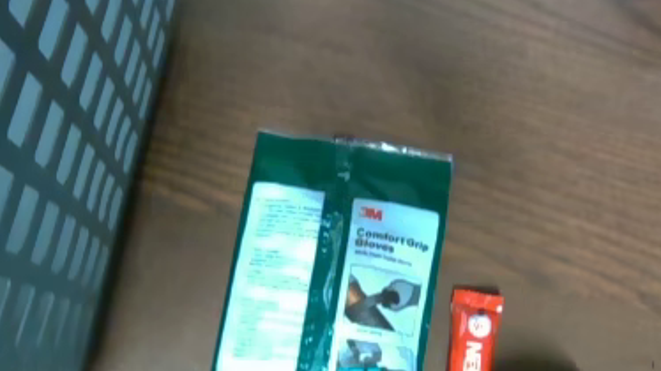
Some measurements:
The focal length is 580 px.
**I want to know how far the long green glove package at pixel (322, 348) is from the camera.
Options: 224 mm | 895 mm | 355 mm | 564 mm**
355 mm

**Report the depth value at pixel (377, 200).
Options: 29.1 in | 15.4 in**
15.4 in

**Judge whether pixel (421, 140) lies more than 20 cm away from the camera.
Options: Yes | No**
Yes

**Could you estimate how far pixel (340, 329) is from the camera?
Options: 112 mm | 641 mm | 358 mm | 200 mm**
358 mm

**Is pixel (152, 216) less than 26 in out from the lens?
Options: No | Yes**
Yes

